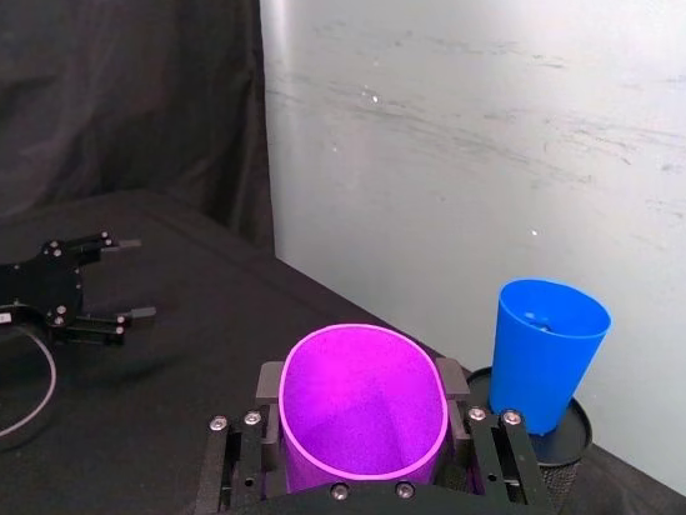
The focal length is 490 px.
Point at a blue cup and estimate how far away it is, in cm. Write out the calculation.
Location: (546, 371)
Endpoints: (497, 331), (583, 376)
Span in pixels = √((583 − 497)² + (376 − 331)²) = 97 px
True span ≈ 5.4 cm
Depth = focal length × true span ÷ span in pixels = 490 × 5.4 ÷ 97 = 27.3 cm
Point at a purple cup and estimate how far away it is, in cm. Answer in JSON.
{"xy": [364, 409], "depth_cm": 17.0}
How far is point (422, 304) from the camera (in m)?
0.91
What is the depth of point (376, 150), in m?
0.89
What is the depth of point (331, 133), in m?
0.96
